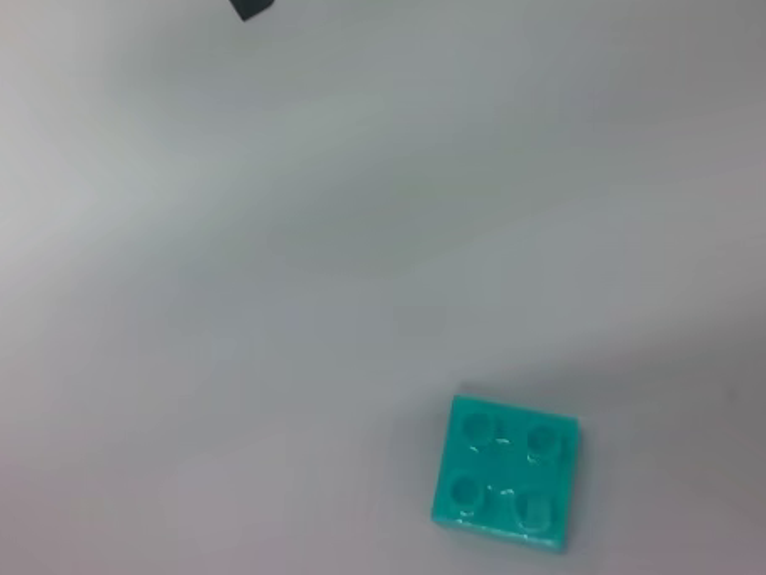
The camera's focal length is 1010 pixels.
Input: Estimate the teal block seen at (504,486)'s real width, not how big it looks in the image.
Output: ~3.1cm
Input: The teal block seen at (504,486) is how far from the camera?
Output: ~24.7cm
